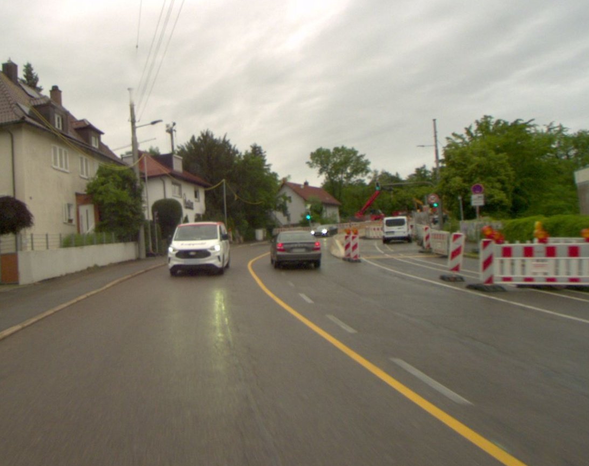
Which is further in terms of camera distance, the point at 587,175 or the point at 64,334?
the point at 587,175

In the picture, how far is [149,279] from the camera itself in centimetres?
1683

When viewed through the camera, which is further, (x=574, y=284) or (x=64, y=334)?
(x=574, y=284)

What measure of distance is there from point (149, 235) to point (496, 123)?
5049 centimetres

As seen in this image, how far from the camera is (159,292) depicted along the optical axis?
13.5 meters

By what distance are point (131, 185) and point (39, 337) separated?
67.1ft

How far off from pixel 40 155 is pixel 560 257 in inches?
799

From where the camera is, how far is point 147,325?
8651 millimetres

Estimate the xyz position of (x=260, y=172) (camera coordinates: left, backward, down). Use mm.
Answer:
(4480, -56415, -6844)

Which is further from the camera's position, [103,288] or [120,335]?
[103,288]

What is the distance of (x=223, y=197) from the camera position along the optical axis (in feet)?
166

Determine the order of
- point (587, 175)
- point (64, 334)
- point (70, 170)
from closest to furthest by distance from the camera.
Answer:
point (64, 334) < point (70, 170) < point (587, 175)

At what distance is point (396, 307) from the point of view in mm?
10857

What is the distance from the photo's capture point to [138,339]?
7.37 m

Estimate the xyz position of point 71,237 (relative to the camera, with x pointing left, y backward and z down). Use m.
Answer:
(9.82, -19.85, 0.16)

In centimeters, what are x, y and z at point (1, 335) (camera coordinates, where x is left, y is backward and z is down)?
(482, -714, 171)

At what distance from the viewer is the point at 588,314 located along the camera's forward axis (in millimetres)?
10252

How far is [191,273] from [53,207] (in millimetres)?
9646

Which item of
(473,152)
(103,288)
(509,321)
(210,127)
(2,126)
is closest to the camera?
(509,321)

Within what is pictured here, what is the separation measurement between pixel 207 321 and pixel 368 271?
10376mm

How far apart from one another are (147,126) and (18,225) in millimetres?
11001

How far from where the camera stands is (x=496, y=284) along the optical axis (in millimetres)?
12729

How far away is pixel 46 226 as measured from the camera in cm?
2173
